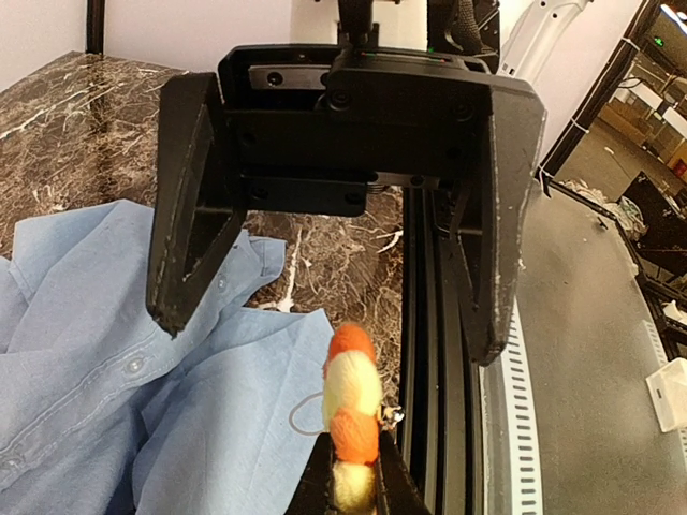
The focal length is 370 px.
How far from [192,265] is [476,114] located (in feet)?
0.332

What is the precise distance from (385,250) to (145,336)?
29.2 cm

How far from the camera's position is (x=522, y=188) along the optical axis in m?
0.088

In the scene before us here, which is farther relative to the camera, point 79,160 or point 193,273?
point 79,160

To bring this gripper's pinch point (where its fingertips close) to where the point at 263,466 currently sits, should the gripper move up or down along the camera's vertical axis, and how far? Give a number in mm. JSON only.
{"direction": "down", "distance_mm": 90}

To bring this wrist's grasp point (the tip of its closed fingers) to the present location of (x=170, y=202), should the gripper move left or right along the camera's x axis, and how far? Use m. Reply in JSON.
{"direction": "left", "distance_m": 0.047}

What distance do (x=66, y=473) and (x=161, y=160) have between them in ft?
0.581

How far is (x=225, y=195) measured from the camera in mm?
130

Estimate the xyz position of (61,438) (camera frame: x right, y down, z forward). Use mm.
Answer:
(-132, 87, 126)

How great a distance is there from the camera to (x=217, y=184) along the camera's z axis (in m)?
0.123

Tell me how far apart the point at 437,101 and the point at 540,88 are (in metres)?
0.635

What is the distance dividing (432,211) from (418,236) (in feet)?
0.200

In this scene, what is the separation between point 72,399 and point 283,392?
15.9 centimetres

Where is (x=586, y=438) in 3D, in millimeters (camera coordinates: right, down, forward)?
(276, 202, 308)

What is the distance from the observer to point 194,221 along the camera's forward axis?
0.113 m

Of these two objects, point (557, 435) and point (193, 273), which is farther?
point (557, 435)

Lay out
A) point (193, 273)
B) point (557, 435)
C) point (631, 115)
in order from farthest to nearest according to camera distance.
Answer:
point (631, 115) → point (557, 435) → point (193, 273)

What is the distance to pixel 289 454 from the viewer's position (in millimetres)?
232

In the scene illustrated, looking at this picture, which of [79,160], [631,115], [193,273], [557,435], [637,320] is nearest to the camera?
[193,273]

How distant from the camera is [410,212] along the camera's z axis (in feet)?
1.544

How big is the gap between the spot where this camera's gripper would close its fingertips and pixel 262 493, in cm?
16.5

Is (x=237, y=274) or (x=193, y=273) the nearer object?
(x=193, y=273)

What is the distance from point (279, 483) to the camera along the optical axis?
216 millimetres

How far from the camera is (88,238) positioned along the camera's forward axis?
0.204 metres

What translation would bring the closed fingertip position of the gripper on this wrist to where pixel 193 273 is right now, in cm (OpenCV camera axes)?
(-4.4, -4.9, 0.9)

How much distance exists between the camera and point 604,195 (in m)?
2.945

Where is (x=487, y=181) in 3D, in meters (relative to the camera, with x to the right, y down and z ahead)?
(0.041, -0.020, 0.093)
